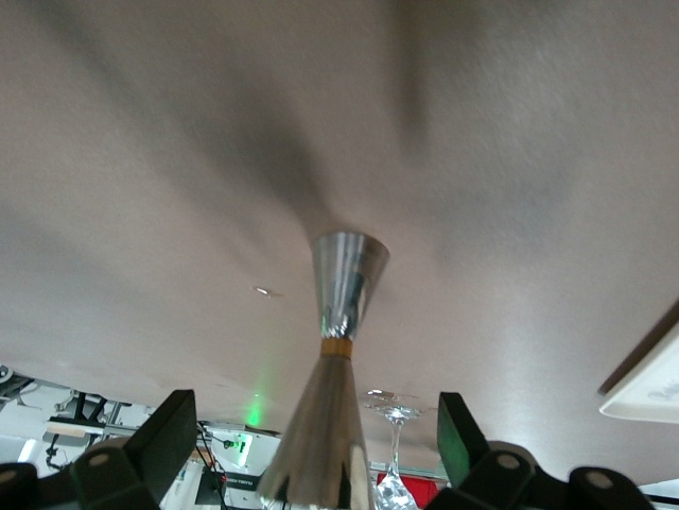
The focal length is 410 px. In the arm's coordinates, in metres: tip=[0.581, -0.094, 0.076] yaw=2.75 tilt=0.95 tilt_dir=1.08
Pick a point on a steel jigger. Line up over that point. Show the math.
Steel jigger: at (343, 319)
Where the gripper would land: (322, 372)
Error right in the picture ≈ 0.006 m
Error up in the picture ≈ -0.003 m
Picture right, in the arm's axes = (cos(yaw), sin(yaw)) = (cos(2.75), sin(2.75)) = (-0.924, 0.382)
Picture up, in the arm's axes = (-sin(yaw), cos(yaw)) = (-0.382, -0.924)
Move = error right × picture right + error up × picture up = 0.006 × (-0.924, 0.382) + (-0.003) × (-0.382, -0.924) = (-0.004, 0.005) m
Target = tip + move = (0.581, -0.094) + (-0.004, 0.005) = (0.577, -0.089) m
Distance to move = √((-0.004)² + 0.005²) = 0.006 m
Lined up already (within 0.02 m)? 0.006 < 0.02, so yes
